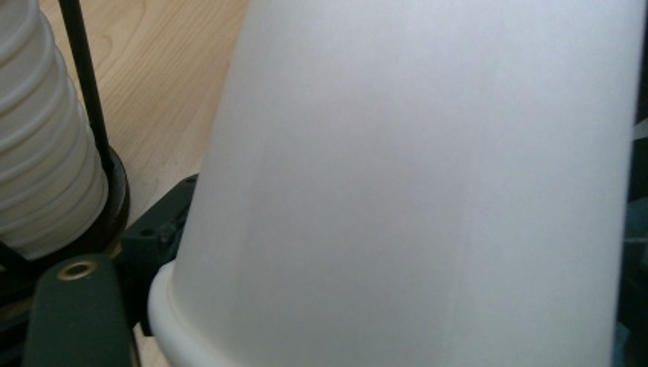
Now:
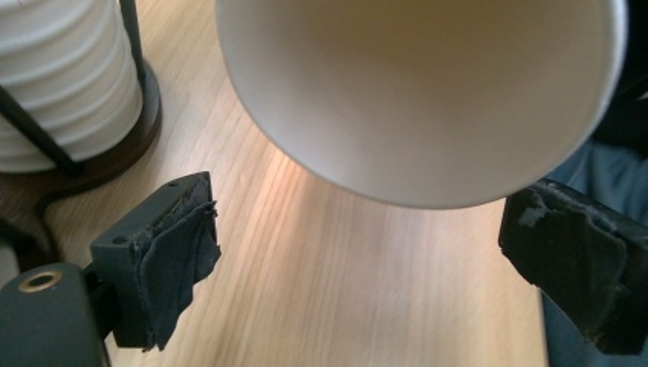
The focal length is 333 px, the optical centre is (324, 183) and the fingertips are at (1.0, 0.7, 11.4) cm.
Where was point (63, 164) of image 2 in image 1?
[14, 267]
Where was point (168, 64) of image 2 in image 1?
[138, 154]
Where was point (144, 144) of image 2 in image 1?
[108, 234]
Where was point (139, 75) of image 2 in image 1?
[106, 167]
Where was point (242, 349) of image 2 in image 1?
out of view
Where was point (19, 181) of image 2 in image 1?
out of view
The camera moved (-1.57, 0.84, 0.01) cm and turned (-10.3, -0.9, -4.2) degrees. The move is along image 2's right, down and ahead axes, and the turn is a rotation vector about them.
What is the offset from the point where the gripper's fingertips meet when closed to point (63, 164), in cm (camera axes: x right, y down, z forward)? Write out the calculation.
Match in image 1: (14, 267)
Lens distortion: small
With the camera's turn undone = (14, 267) rotated by (10.3, 0.9, 4.2) degrees = (27, 183)
Parallax in x = 27 - 63 = -36 px
Pixels from centre = 27 - 324 = -297 px
Depth = (focal length × move right - pixels from centre × move ahead) / parallax = (333 × (-1.57) - (-297) × 0.01) / (-36) = (-522.81 - (-2.97)) / (-36) = -519.84 / (-36) = 14.4 cm
Right of the camera = (x - centre x) × depth / focal length = (63 - 324) × 14.4 / 333 = -11.3 cm
Down from the camera = (y - centre y) × depth / focal length = (164 - 183) × 14.4 / 333 = -0.8 cm
From the fingertips = (right, down, depth) - fingertips = (-11.3, -0.8, 14.4) - (1.0, 0.7, 11.4) = (-12.3, -1.5, 3.0) cm
If I closed now, would that point be between the fingertips? no
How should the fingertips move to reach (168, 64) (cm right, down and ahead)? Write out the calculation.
Match in image 1: (138, 154)
Lens distortion: small
With the camera's turn undone = (138, 154) rotated by (10.3, 0.9, 4.2) degrees = (143, 79)
Parallax in x = 143 - 168 = -25 px
Pixels from centre = 143 - 324 = -181 px
Depth = (focal length × move right - pixels from centre × move ahead) / parallax = (333 × (-1.57) - (-181) × 0.01) / (-25) = (-522.81 - (-1.81)) / (-25) = -521 / (-25) = 20.8 cm
Right of the camera = (x - centre x) × depth / focal length = (168 - 324) × 20.8 / 333 = -9.7 cm
Down from the camera = (y - centre y) × depth / focal length = (64 - 183) × 20.8 / 333 = -7.4 cm
From the fingertips = (right, down, depth) - fingertips = (-9.7, -7.4, 20.8) - (1.0, 0.7, 11.4) = (-10.7, -8.1, 9.4) cm
If I closed now, would that point be between the fingertips? no
